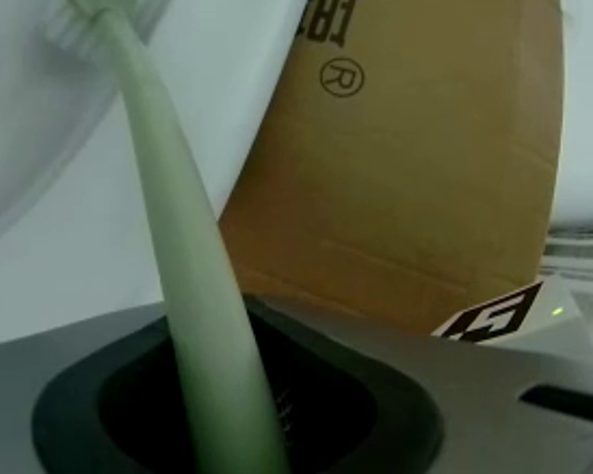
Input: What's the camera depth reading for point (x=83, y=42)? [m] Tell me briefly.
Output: Depth: 0.138 meters.
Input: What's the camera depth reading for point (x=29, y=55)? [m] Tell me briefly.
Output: Depth: 0.154 meters.
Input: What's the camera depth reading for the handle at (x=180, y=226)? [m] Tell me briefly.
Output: Depth: 0.097 meters.
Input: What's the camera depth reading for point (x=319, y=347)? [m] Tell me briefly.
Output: Depth: 0.086 meters.
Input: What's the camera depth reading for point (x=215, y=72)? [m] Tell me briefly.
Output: Depth: 0.166 meters.
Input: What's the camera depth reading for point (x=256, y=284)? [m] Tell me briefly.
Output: Depth: 0.265 meters.
